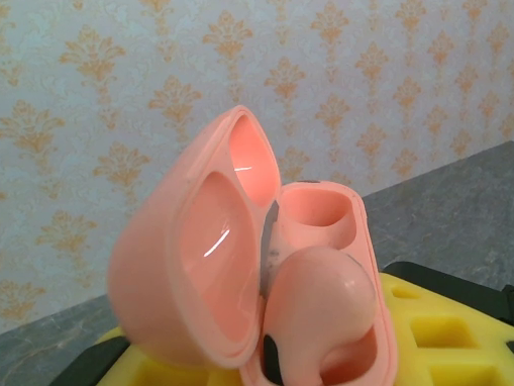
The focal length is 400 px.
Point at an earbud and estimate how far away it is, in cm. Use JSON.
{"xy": [321, 303], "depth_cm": 5.8}
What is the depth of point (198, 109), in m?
0.474
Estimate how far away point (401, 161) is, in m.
0.686
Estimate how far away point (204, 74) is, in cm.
46.4
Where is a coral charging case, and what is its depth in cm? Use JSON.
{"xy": [187, 301], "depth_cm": 4.9}
